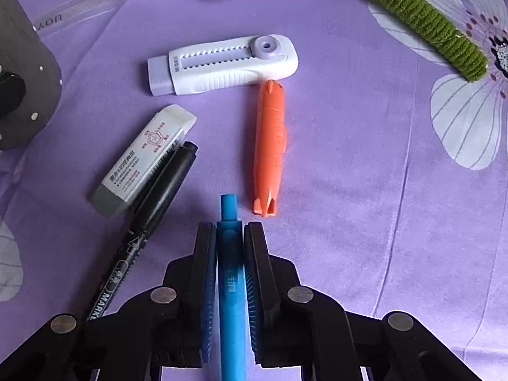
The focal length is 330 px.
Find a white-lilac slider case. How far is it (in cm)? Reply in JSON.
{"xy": [223, 66], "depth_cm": 16.3}
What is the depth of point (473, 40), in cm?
19.6
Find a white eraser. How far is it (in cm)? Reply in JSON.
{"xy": [146, 161], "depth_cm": 14.8}
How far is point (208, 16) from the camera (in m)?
0.194
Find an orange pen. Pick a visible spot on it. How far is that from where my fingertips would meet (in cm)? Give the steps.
Where the fingertips would meet: pixel (231, 237), depth ≈ 12.9 cm
Orange pen: pixel (270, 151), depth ≈ 15.0 cm
Ahead = object depth − fingertip depth = 15.0 − 12.9 = 2.1 cm
Right of the fingertips ≈ 1.8 cm
Down from the fingertips ≈ -3.5 cm
Total distance = √(ahead² + right² + down²) = √(2.1² + 1.8² + (-3.5)²) = 4.5 cm
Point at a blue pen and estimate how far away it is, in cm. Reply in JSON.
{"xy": [234, 369], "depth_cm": 11.0}
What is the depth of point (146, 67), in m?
0.179
